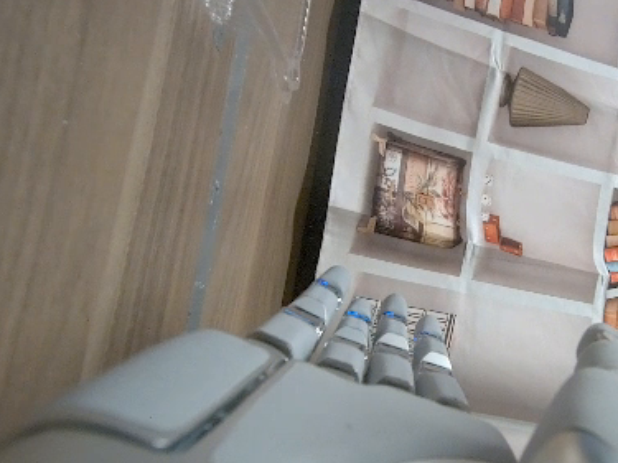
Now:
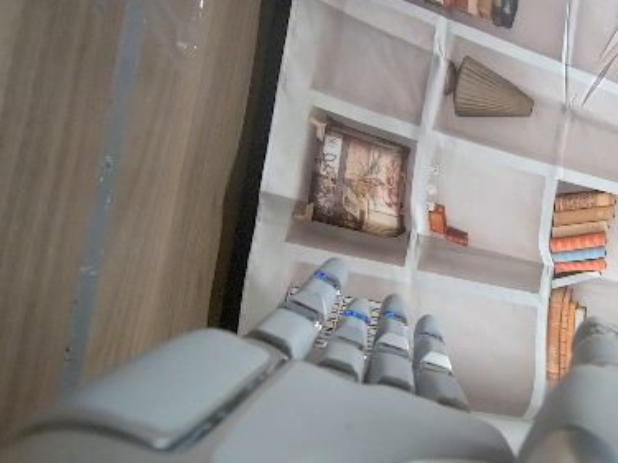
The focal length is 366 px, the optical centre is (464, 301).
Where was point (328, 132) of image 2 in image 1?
[389, 147]
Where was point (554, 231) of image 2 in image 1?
[609, 240]
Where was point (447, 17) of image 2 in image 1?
[503, 30]
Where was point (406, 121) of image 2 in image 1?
[462, 133]
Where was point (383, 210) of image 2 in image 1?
[440, 221]
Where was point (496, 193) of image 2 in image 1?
[551, 203]
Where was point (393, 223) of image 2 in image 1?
[449, 234]
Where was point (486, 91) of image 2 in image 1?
[542, 101]
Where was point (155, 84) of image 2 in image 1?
[251, 112]
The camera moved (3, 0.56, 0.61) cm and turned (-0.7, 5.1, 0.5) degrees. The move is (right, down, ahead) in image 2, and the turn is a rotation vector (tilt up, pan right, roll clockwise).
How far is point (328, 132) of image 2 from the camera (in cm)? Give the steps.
In image 1: (389, 147)
Lens distortion: small, but non-square pixels can throw off triangulation
Depth by eye ≈ 46.7 cm
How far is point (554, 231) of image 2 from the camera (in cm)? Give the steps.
In image 1: (609, 240)
Lens distortion: small
With the camera's turn undone = (609, 240) rotated by (0.7, -5.1, -0.5) degrees = (572, 236)
Shift in x = 572 - 554 = 18 px
Pixels from centre = 572 - 464 = 108 px
Depth = (focal length * move right - pixels from centre * move ahead) / shift = (366 * 3 - 108 * 0.61) / 18 = (1098 - 65.88) / 18 = 1032.12 / 18 = 57.3 cm
